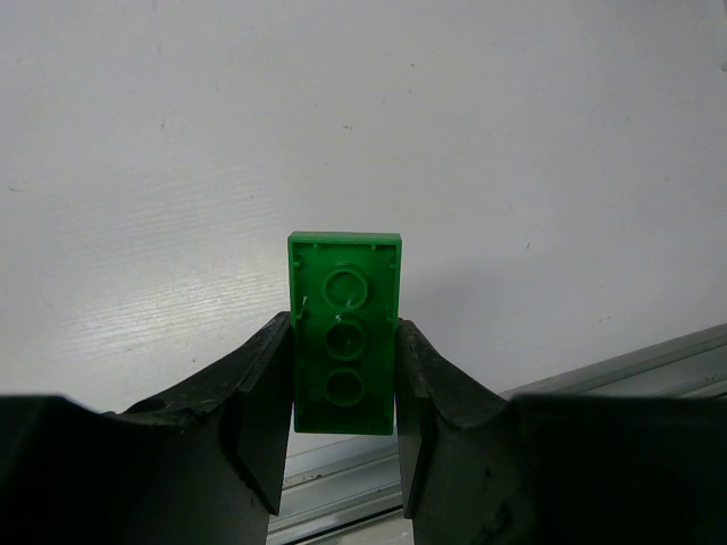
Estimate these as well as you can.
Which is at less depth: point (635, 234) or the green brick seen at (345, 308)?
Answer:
the green brick seen at (345, 308)
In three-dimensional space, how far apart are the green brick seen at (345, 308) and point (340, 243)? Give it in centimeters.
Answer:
1.9 centimeters
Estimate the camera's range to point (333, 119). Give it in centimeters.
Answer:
35.8 centimeters
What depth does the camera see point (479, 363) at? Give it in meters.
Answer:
0.359 meters
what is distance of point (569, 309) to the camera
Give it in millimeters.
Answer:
372 millimeters
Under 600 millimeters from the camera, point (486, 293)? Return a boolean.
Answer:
true
